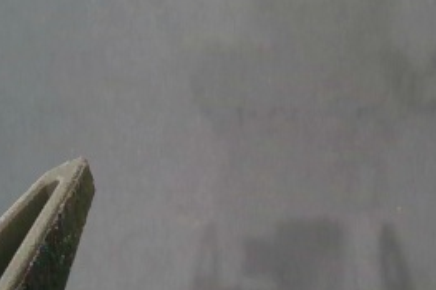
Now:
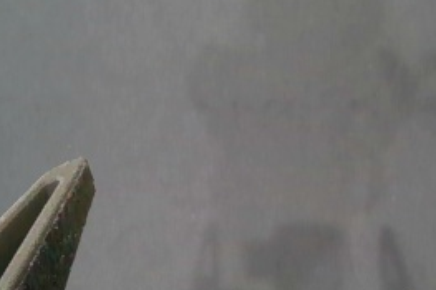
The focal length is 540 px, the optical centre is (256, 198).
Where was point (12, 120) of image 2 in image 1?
[15, 122]
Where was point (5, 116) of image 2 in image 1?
[8, 119]
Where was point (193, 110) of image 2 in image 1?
[197, 115]
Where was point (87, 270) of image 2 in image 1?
[88, 276]
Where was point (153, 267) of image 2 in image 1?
[155, 273]
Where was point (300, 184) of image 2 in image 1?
[305, 192]
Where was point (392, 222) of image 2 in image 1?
[396, 232]
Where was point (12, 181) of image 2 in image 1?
[14, 184]
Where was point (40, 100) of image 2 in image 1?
[43, 103]
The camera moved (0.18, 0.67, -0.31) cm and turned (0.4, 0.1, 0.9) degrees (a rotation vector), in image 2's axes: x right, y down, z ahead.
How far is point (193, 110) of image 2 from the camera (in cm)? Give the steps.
In image 1: (197, 115)
Lens distortion: small
Without the rotation = (197, 115) rotated by (-0.4, -0.1, -0.9) degrees = (195, 120)
Shift in y = 120 - 110 = 10 px
Pixels from centre = 120 - 198 = -78 px
Depth = (focal length × move down - pixels from centre × move ahead) / shift = (540 × 0.67 - (-78) × (-0.31)) / 10 = (361.8 - 24.18) / 10 = 337.62 / 10 = 33.8 cm
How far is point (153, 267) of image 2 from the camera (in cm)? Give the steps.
In image 1: (155, 273)
Lens distortion: small
Without the rotation = (155, 273) rotated by (-0.4, -0.1, -0.9) degrees = (155, 278)
Shift in y = 278 - 267 = 11 px
Pixels from centre = 278 - 198 = 80 px
Depth = (focal length × move down - pixels from centre × move ahead) / shift = (540 × 0.67 - 80 × (-0.31)) / 11 = (361.8 - (-24.8)) / 11 = 386.6 / 11 = 35.1 cm
